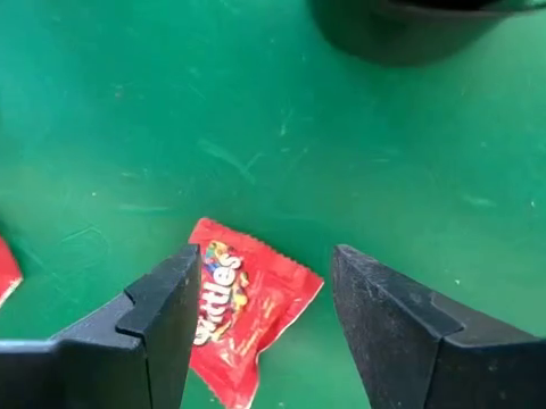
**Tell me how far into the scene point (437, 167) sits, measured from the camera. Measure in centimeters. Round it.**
20 centimeters

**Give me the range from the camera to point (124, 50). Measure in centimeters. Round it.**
22 centimeters

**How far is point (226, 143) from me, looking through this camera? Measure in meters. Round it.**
0.21 meters

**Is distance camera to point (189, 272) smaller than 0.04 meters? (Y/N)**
N

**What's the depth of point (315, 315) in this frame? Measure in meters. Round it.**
0.20 meters

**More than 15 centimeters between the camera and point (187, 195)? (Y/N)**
Y

